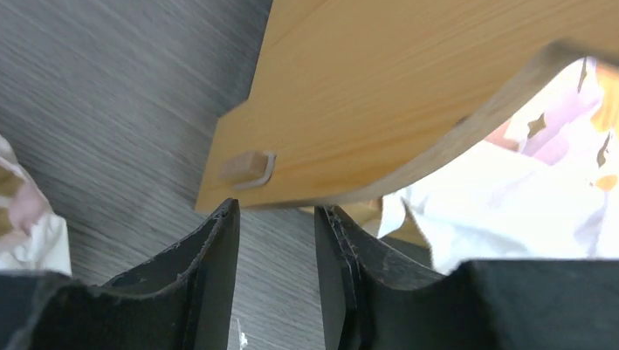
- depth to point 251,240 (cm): 24.4
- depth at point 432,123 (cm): 9.2
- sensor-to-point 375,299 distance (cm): 6.7
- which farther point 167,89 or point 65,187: point 167,89
